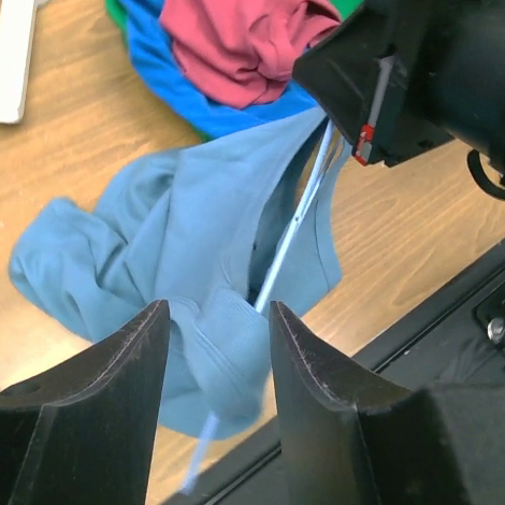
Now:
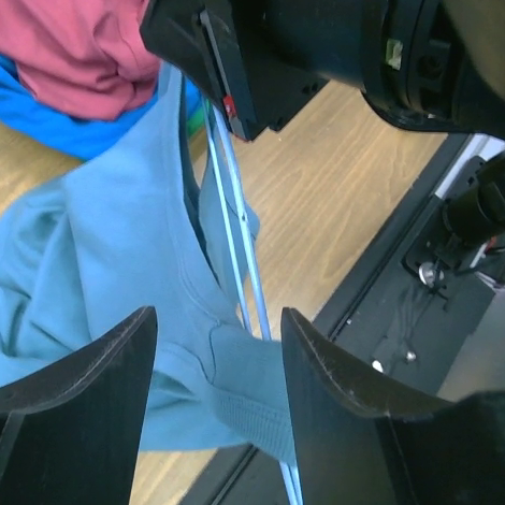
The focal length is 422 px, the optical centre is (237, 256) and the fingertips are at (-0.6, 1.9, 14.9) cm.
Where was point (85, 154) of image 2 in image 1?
[210, 131]
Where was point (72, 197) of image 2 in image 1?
[180, 171]
